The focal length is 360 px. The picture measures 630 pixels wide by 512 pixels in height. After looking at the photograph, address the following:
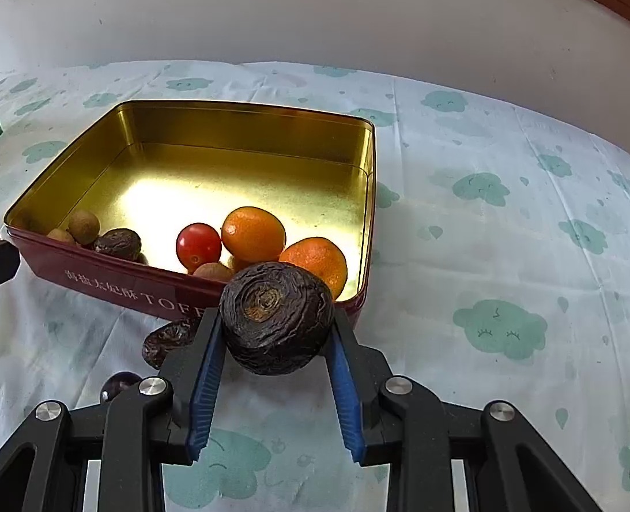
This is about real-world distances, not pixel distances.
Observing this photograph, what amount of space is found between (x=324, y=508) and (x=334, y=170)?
9.87 inches

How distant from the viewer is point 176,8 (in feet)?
1.669

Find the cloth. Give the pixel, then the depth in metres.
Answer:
(508,241), 0.258 metres

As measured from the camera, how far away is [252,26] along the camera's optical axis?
1.728 feet

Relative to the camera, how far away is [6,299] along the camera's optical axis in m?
0.184

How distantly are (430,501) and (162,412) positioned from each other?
59mm

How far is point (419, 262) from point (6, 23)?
1.117 metres

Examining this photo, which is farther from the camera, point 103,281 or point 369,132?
point 369,132

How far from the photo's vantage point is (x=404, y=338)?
0.658 feet

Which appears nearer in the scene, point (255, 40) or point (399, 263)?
point (399, 263)

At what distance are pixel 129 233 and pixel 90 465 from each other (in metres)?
0.147

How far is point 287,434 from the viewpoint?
16.1 cm

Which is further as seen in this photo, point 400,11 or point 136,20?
point 136,20

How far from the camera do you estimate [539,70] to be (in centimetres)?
47.6

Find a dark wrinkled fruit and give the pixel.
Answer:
(275, 319)

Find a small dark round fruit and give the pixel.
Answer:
(120,383)

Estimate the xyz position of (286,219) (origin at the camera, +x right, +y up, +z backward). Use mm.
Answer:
(-21, 27, -257)

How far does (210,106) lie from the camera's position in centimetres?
27.8

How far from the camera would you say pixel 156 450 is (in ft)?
0.206

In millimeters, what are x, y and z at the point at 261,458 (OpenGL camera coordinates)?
(-23, -99, -151)
